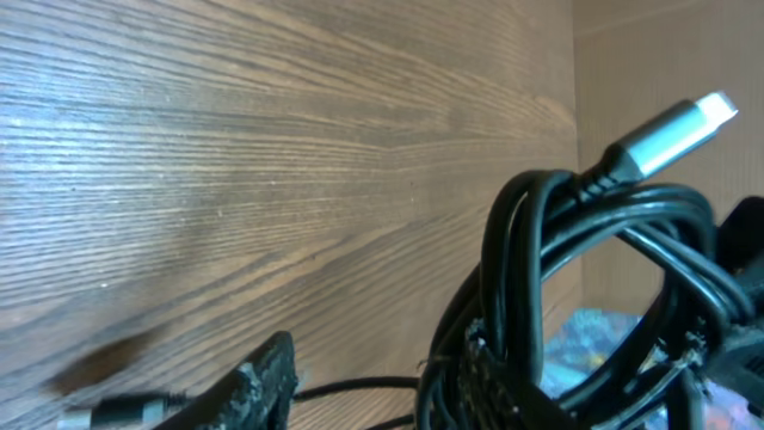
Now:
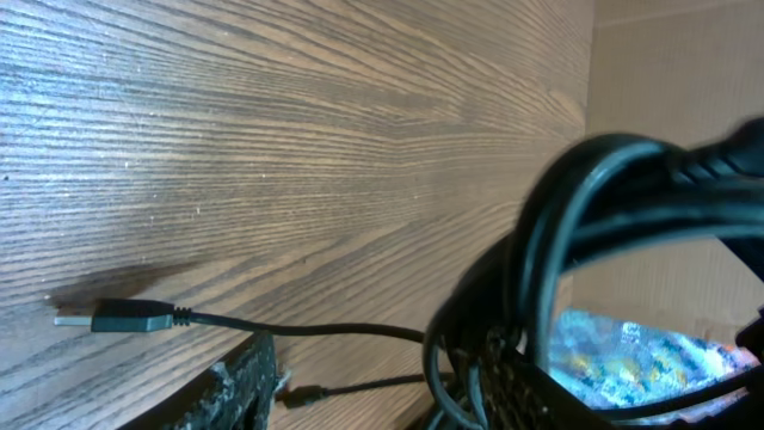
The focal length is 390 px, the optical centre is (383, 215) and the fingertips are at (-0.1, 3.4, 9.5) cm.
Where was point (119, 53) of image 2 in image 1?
[153, 87]
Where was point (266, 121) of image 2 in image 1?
[272, 136]
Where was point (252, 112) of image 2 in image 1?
[260, 129]
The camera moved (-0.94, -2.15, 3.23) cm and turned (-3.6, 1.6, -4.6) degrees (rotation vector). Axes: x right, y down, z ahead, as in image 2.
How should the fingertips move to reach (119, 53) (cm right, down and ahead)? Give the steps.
Match in image 1: (153, 87)
Lens distortion: small
With the camera's turn undone = (153, 87) rotated by (3.6, -1.6, 4.6) degrees = (145, 37)
Shift in x = 145 - 119 = 26 px
Pixels from centre = 145 - 383 = -238 px
Depth = (focal length * move right - pixels from centre * move ahead) / shift = (390 * (-0.94) - (-238) * 3.23) / 26 = (-366.6 - (-768.74)) / 26 = 402.14 / 26 = 15.5 cm
Right of the camera ~ -10.6 cm
Down from the camera ~ -6.6 cm
From the fingertips = (right, down, depth) - fingertips = (-10.6, -6.6, 15.5) - (-0.1, 3.4, 9.5) = (-10.5, -10.0, 6.0) cm
Is that point where the fingertips would close? no
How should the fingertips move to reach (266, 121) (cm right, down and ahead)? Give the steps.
Match in image 1: (272, 136)
Lens distortion: small
With the camera's turn undone = (272, 136) rotated by (3.6, -1.6, 4.6) degrees = (266, 100)
Shift in y = 100 - 121 = -21 px
Pixels from centre = 100 - 215 = -115 px
Depth = (focal length * move down - pixels from centre * move ahead) / shift = (390 * (-2.15) - (-115) * 3.23) / (-21) = (-838.5 - (-371.45)) / (-21) = -467.05 / (-21) = 22.2 cm
Right of the camera = (x - centre x) * depth / focal length = (266 - 383) * 22.2 / 390 = -6.7 cm
Down from the camera = (y - centre y) * depth / focal length = (121 - 215) * 22.2 / 390 = -5.4 cm
From the fingertips = (right, down, depth) - fingertips = (-6.7, -5.4, 22.2) - (-0.1, 3.4, 9.5) = (-6.6, -8.8, 12.7) cm
Is that point where the fingertips would close? no
